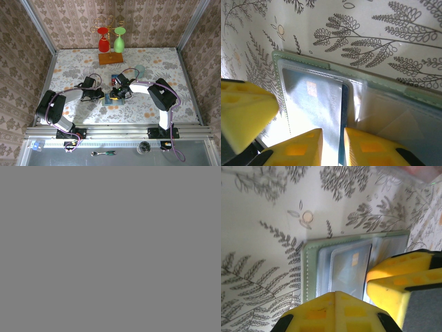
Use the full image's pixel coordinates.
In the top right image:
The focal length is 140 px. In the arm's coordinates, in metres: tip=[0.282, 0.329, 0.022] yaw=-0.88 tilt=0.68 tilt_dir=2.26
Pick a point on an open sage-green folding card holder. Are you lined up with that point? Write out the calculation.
Open sage-green folding card holder: pixel (276, 59)
Where the gripper would land if lowered vertically: (339, 128)
Offset right in the image ≈ -0.072 m
Offset up in the image ≈ 0.040 m
Image right, in the arm's axes = (cos(yaw), sin(yaw)) = (cos(-0.88), sin(-0.88)) = (0.637, -0.771)
Image up, in the arm's axes = (-sin(yaw), cos(yaw)) = (0.771, 0.637)
Move = offset right × image right + offset up × image up = -0.072 × (0.637, -0.771) + 0.040 × (0.771, 0.637) = (-0.015, 0.081) m
Target = tip + move = (0.282, 0.329) + (-0.015, 0.081) = (0.267, 0.410) m
Length of the move = √((-0.015)² + 0.081²) = 0.082 m
Lined up (within 0.02 m)? 0.082 ≥ 0.02, so no
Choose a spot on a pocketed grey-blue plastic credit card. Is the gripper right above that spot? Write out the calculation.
Pocketed grey-blue plastic credit card: pixel (314, 100)
Where the gripper would land if lowered vertically: (339, 128)
Offset right in the image ≈ -0.023 m
Offset up in the image ≈ 0.016 m
Image right, in the arm's axes = (cos(yaw), sin(yaw)) = (cos(-0.88), sin(-0.88)) = (0.637, -0.771)
Image up, in the arm's axes = (-sin(yaw), cos(yaw)) = (0.771, 0.637)
Move = offset right × image right + offset up × image up = -0.023 × (0.637, -0.771) + 0.016 × (0.771, 0.637) = (-0.002, 0.028) m
Target = tip + move = (0.282, 0.329) + (-0.002, 0.028) = (0.280, 0.357) m
Length of the move = √((-0.002)² + 0.028²) = 0.028 m
Lined up (within 0.02 m)? 0.028 ≥ 0.02, so no
